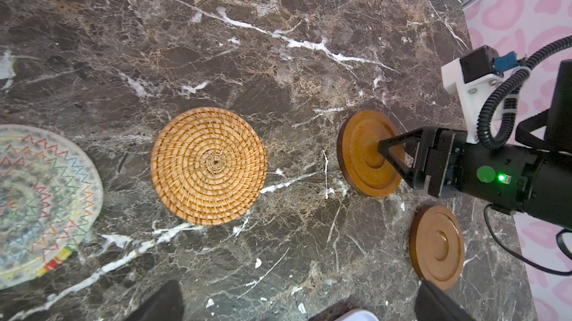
Taken left-right from the claw, the orange-tan rattan coaster at x=208, y=154 is located 8.3 centimetres to the left.
The forward offset of the orange-tan rattan coaster at x=208, y=154 from the gripper's fingertips along the gripper's pointing direction is 15.0 centimetres.
